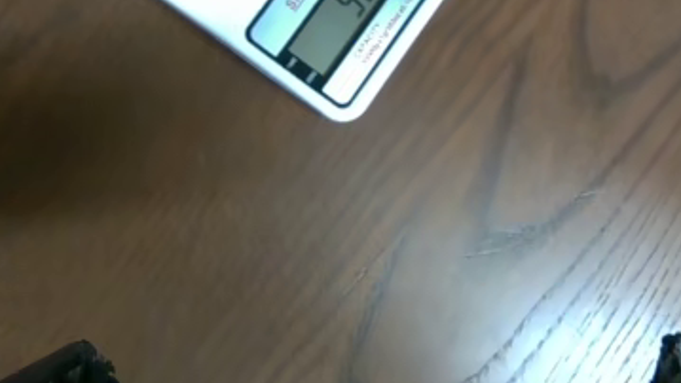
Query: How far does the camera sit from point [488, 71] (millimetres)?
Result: That's 296 millimetres.
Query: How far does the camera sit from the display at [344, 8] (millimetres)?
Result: That's 274 millimetres.
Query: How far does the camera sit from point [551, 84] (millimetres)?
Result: That's 297 millimetres.
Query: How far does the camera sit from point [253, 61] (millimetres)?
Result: That's 270 millimetres.
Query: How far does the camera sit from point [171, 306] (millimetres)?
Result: That's 286 millimetres.
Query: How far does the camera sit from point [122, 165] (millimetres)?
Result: That's 286 millimetres.
